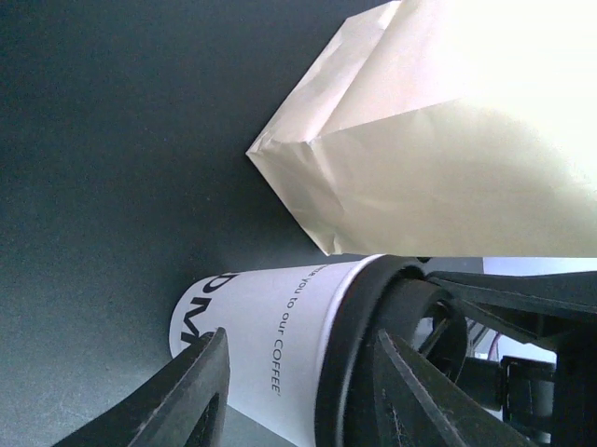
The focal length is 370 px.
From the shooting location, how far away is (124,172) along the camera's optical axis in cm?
18.0

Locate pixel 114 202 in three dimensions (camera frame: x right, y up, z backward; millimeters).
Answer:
(-90, 11, -176)

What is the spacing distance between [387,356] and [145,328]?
5.66 inches

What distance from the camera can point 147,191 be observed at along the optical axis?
189 mm

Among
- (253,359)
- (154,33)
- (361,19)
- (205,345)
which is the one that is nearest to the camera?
(205,345)

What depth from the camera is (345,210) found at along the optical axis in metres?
0.24

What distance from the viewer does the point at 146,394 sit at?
0.06 metres

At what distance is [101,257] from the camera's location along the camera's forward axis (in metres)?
0.17

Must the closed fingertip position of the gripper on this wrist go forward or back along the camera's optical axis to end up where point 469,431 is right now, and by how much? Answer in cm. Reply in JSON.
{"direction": "back", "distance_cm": 4.5}

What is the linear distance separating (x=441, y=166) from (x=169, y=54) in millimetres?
160

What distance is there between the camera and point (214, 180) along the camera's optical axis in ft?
0.73

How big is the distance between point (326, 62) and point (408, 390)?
279mm

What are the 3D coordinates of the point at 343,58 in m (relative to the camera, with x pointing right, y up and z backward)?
(0.034, 0.128, -0.278)

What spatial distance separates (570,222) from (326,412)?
6.01 inches

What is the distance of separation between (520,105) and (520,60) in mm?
21

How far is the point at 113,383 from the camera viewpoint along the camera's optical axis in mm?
170

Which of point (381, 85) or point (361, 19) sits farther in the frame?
point (361, 19)

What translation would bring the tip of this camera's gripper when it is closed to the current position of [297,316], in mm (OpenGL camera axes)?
(-2, 1, -35)

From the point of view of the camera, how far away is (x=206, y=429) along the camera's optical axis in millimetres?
80

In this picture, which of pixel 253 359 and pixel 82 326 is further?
pixel 82 326

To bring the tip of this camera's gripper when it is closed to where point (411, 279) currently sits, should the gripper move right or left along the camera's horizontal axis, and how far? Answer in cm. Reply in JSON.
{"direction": "right", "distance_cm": 4.2}

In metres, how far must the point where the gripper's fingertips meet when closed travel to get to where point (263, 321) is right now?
0.05

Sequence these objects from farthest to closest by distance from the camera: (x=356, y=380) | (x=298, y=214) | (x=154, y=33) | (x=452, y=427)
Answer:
(x=298, y=214), (x=154, y=33), (x=356, y=380), (x=452, y=427)

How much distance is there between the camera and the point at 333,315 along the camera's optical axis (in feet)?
0.40

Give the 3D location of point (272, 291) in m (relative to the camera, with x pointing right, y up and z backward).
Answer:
(-0.011, -0.027, -0.150)
